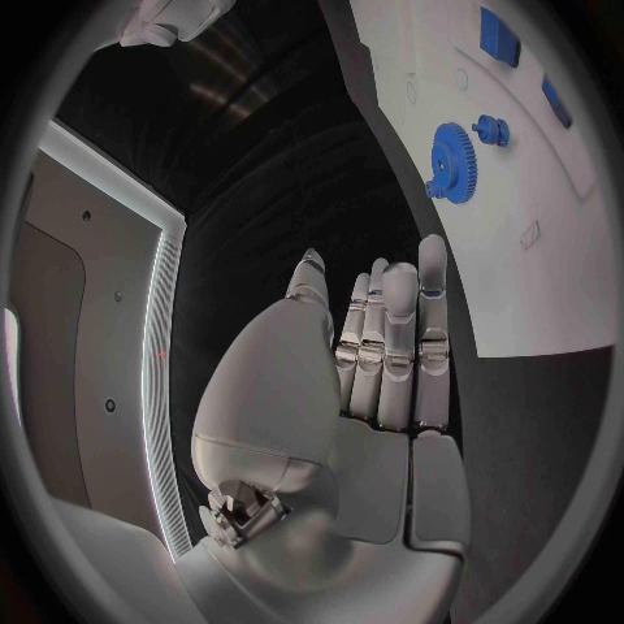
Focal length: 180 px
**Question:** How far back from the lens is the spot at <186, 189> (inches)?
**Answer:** The depth is 33.8 in.

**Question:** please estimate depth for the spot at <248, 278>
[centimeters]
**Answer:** Estimated at 61.5 cm.

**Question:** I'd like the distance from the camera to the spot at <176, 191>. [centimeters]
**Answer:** It's roughly 83.5 cm from the lens.

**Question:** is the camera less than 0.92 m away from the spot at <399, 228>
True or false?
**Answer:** True.

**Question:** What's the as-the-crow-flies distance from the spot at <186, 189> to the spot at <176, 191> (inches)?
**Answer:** Estimated: 2.9 in.

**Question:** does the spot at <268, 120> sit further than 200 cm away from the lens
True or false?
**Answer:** False.

